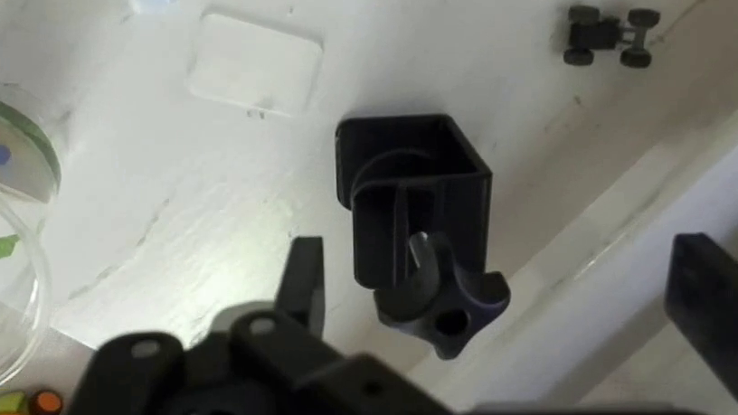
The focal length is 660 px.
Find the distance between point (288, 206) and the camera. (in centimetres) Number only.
31.8
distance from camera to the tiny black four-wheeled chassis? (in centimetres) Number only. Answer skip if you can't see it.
28.6
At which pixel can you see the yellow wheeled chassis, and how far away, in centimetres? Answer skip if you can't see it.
skip
